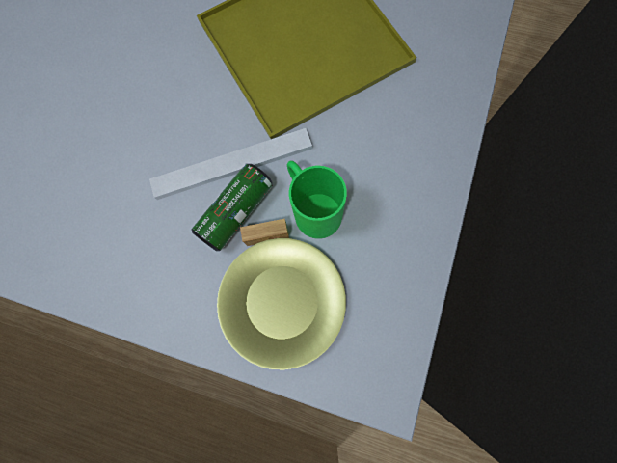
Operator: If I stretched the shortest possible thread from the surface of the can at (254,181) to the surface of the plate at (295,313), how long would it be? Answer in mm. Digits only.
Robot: 24
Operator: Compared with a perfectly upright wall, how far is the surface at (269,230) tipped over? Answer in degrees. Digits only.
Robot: 89
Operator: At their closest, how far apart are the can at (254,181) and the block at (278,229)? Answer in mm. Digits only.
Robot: 5
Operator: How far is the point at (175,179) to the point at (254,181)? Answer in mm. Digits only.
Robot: 139
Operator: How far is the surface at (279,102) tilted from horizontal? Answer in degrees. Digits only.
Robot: 0
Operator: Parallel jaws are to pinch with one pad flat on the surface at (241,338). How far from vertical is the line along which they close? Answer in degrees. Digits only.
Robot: 16
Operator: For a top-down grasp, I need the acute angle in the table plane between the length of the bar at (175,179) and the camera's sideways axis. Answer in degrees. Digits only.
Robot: 19
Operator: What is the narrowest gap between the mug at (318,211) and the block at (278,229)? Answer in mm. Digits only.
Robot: 14
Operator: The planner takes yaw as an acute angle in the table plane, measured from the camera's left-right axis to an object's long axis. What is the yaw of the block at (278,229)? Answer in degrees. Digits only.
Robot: 11
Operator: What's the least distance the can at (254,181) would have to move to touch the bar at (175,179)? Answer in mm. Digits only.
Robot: 7
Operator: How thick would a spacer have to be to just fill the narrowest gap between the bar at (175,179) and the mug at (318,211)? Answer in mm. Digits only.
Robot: 50
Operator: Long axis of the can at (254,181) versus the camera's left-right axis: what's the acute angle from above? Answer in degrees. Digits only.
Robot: 53
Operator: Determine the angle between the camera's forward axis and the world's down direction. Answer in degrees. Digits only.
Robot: 13
